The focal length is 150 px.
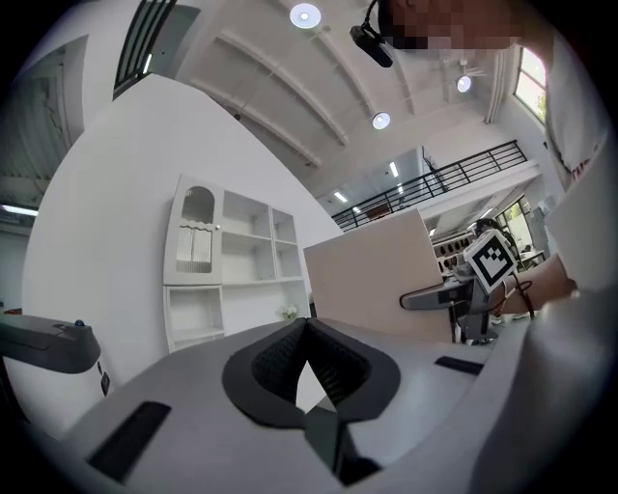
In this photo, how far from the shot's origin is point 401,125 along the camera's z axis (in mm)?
3706

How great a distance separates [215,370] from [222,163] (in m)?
1.60

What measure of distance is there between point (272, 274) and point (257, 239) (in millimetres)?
275

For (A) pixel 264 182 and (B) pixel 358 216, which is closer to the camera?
(A) pixel 264 182

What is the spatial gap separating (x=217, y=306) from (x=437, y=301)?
34.99 inches

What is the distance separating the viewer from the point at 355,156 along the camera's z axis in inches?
205.26

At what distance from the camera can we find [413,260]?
0.688 feet

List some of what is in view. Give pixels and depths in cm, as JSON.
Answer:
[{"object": "box", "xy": [377, 281], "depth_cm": 23.4}, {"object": "shelf", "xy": [233, 261], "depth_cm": 101.4}]

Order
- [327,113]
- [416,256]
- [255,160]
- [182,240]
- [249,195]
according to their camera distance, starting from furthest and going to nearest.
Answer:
1. [327,113]
2. [255,160]
3. [249,195]
4. [182,240]
5. [416,256]

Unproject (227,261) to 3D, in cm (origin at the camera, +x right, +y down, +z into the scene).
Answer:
(-59.2, 10.6, 97.6)

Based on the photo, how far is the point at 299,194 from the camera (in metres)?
2.07

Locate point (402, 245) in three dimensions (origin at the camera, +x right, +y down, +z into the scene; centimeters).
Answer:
(15.8, -0.3, 22.2)

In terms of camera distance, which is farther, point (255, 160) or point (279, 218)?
point (255, 160)

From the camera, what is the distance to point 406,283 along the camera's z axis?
0.21 m

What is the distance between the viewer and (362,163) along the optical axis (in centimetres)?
526.7

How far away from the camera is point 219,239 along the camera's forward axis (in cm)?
74.8

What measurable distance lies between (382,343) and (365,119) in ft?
20.29

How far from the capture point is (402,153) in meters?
4.63
